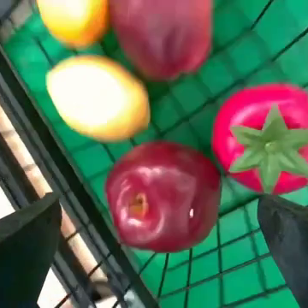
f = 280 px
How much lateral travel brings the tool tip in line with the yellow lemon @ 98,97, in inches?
1.4 to the left
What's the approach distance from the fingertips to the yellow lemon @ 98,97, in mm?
91
